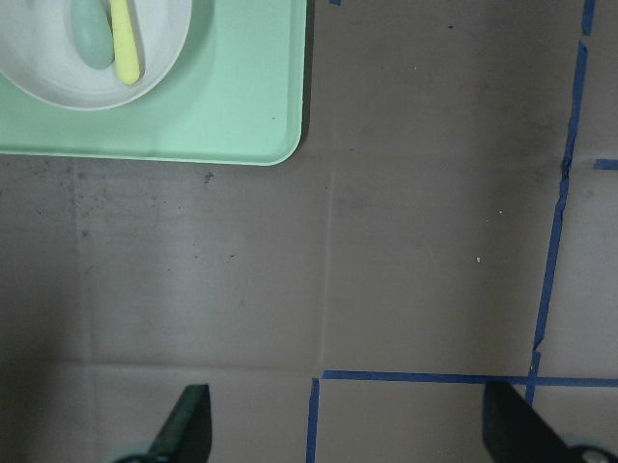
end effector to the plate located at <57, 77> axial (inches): 10.9
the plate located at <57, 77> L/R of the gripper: left
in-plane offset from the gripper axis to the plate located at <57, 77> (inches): left: 10.0 / up: 6.9
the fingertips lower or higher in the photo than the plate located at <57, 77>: lower
